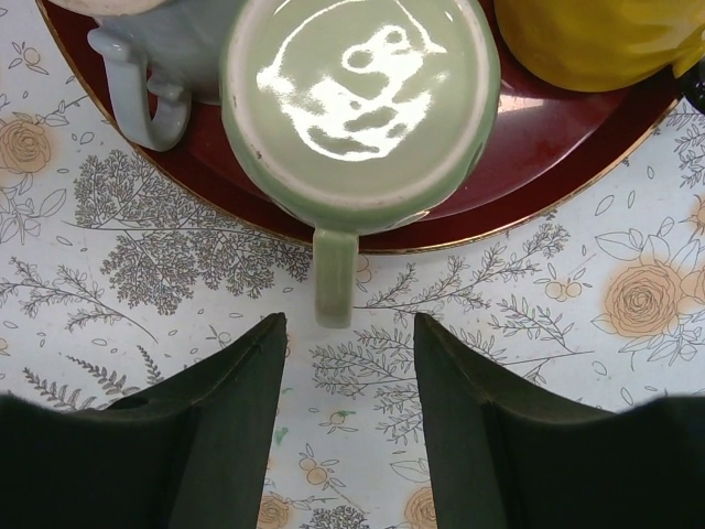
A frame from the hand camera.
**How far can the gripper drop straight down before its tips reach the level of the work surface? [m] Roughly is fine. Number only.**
0.08

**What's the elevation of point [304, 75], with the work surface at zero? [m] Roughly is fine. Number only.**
0.10

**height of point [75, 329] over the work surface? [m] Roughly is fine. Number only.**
0.00

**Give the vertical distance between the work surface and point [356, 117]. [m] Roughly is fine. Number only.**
0.10

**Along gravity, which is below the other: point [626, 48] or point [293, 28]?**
point [626, 48]

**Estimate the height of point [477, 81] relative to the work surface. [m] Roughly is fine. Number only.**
0.10

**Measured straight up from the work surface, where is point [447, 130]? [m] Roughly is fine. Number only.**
0.10

